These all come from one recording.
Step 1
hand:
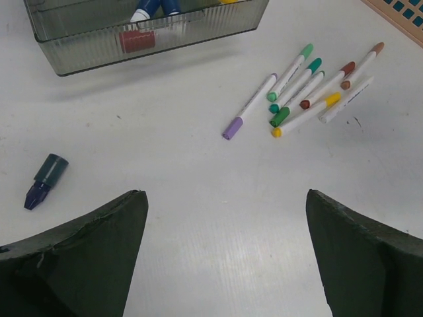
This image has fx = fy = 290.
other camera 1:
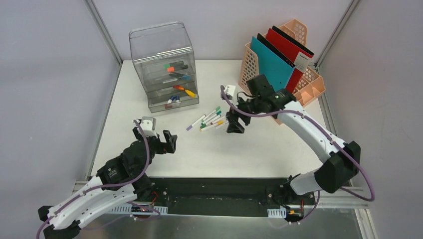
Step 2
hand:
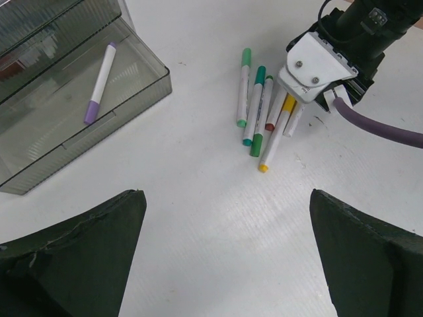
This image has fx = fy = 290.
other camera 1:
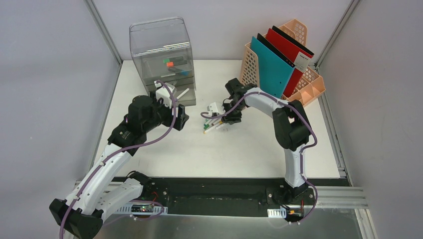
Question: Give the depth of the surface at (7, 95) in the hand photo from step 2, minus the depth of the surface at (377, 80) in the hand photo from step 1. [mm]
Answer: -78

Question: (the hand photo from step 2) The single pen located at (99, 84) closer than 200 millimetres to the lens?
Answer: No

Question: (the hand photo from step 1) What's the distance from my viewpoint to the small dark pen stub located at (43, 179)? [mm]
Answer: 296

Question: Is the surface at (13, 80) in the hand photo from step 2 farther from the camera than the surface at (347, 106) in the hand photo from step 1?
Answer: No

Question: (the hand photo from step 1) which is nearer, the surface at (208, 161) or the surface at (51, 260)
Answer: surface at (51, 260)

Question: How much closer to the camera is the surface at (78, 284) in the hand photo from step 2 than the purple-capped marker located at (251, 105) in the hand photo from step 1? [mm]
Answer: 279

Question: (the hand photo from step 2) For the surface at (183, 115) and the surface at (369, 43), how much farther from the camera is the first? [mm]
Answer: 133

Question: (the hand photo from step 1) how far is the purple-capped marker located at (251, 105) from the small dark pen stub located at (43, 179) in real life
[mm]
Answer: 247

